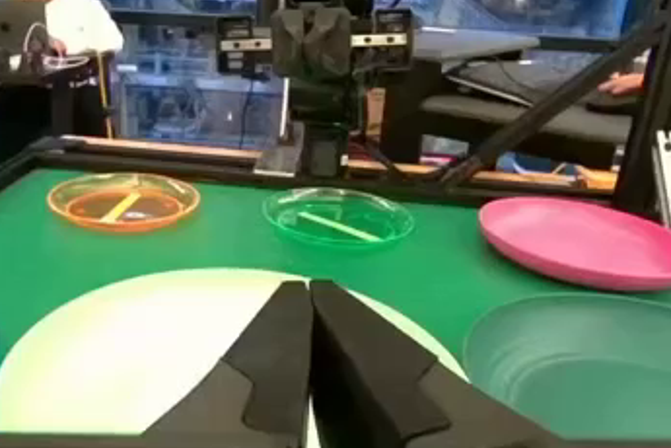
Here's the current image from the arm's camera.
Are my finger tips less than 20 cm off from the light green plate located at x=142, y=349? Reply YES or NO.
NO
